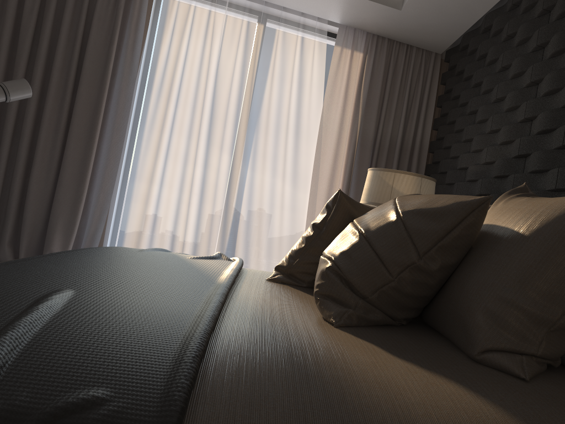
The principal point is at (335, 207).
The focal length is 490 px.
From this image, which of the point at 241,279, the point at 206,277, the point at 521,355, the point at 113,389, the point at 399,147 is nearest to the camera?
the point at 113,389

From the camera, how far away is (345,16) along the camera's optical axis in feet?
12.8

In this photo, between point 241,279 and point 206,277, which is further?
point 241,279

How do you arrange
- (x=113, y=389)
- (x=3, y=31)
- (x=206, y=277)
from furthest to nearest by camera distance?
(x=3, y=31) > (x=206, y=277) > (x=113, y=389)

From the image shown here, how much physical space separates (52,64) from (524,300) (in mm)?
3617

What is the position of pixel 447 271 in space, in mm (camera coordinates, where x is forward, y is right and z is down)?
(1315, 303, 175)

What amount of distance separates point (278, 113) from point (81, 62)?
4.83 feet

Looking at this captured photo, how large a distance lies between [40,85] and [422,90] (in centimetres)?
299

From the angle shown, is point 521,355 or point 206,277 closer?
point 521,355

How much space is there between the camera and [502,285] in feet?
3.73

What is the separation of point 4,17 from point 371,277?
3.44m

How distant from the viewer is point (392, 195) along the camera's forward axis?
9.29 ft

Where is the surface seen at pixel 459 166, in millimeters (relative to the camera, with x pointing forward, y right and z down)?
(3391, 867, -284)

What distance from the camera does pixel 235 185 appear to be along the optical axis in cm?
382

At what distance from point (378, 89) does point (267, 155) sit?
1101 mm

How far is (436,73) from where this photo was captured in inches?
170

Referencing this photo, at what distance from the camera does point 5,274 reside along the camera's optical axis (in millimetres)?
1133

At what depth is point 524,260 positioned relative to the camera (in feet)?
3.74

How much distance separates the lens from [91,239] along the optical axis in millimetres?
3472

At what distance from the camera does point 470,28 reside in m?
3.95

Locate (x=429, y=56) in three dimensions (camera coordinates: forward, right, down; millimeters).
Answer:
(4337, 838, -1345)

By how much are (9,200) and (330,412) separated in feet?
11.1
